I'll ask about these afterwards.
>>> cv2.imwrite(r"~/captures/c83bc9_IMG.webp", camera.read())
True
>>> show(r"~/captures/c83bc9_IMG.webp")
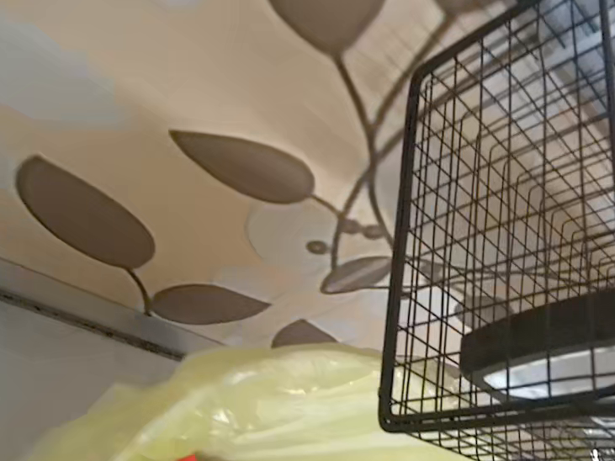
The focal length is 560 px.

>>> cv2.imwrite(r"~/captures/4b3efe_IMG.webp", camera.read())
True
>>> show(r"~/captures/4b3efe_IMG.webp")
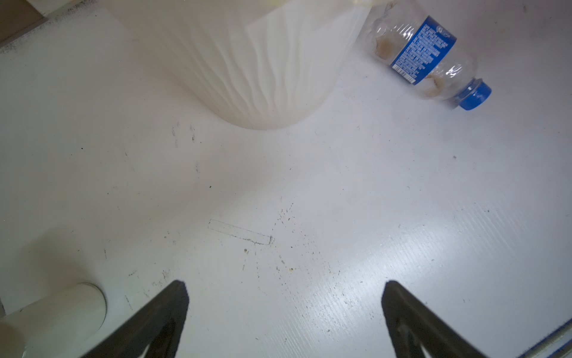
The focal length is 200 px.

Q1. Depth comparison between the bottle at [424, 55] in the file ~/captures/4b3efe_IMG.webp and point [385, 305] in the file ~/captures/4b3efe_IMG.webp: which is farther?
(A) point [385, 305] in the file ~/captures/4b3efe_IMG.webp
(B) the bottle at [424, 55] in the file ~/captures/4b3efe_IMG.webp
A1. (B) the bottle at [424, 55] in the file ~/captures/4b3efe_IMG.webp

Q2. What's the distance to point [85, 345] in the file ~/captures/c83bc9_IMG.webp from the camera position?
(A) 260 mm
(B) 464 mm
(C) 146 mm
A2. (B) 464 mm

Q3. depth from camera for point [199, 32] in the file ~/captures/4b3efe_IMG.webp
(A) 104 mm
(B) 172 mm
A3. (A) 104 mm

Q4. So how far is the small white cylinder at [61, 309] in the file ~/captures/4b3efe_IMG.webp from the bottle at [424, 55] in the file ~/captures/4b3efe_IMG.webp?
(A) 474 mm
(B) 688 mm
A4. (A) 474 mm

